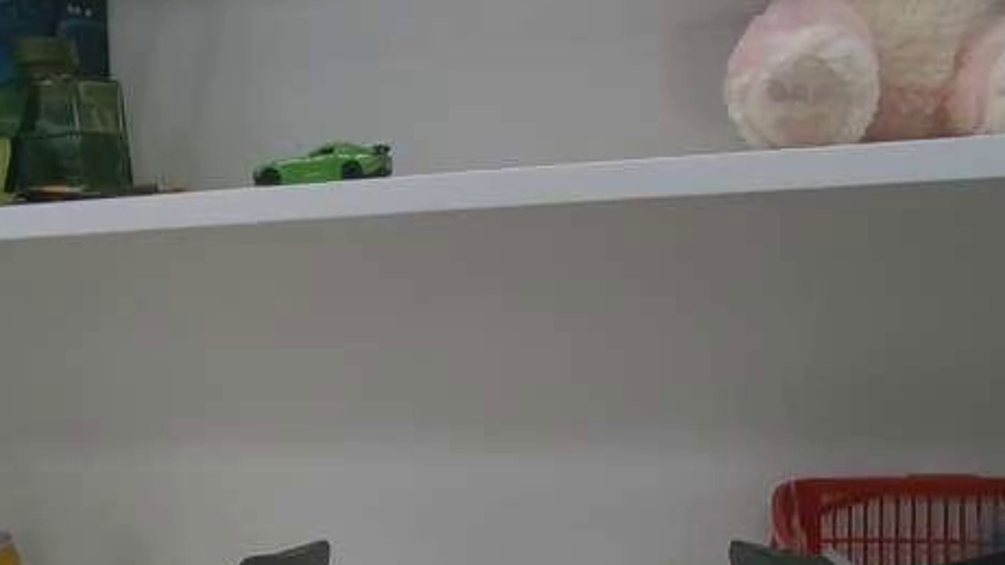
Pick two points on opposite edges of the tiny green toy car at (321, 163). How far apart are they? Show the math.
Actual size ~ 7.8 cm
Edge pixels: (259, 169), (391, 157)
Size in the image = sqrt((391 - 259)**2 + (169 - 157)**2) = 133 px
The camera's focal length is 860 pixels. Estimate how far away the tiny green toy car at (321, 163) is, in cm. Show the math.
Depth = focal length * actual size / size in the image = 860 * 7.8 / 133 = 50.4 cm
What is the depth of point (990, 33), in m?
0.425
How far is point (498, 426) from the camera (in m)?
0.692
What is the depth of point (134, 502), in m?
0.783
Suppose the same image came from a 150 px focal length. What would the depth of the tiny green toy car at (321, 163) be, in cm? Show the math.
Depth = focal length * actual size / size in the image = 150 * 7.8 / 133 = 8.8 cm
